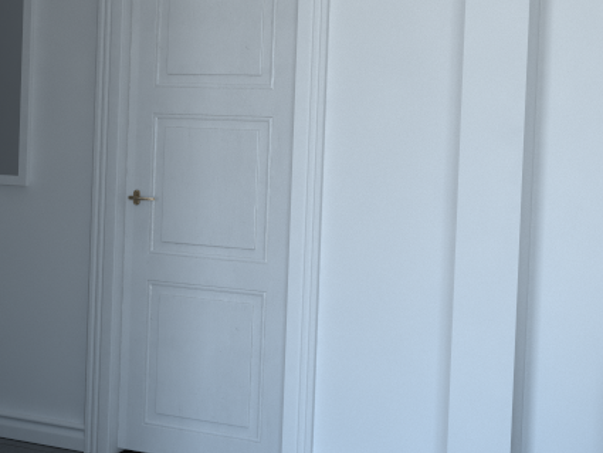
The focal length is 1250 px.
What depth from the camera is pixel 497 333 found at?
4.60m

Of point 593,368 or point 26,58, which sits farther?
point 26,58

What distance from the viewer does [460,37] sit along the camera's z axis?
188 inches

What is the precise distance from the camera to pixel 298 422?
16.7 feet

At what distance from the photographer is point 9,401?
5.60m

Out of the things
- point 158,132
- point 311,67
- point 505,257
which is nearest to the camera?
point 505,257

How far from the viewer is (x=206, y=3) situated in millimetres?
5195

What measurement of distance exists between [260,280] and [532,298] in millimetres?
1100

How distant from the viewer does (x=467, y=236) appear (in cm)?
461

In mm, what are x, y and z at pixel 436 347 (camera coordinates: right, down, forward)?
(503, 454, 4887)

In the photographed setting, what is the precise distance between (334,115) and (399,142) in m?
0.28

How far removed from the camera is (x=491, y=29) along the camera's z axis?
14.9 ft

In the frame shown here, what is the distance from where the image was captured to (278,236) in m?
5.14

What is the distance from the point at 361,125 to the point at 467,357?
0.98m

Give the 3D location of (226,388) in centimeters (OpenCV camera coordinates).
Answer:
(-32, 67, 527)

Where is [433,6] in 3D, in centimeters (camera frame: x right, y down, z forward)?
(50, -84, 481)

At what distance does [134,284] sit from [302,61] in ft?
4.06

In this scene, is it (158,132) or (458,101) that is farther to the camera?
(158,132)

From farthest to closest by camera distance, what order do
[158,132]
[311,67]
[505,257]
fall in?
[158,132] > [311,67] > [505,257]

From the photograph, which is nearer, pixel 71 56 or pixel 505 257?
pixel 505 257

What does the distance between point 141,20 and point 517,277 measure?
6.36 feet

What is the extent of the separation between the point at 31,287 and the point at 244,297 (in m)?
1.01

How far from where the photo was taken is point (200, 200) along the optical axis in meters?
5.26
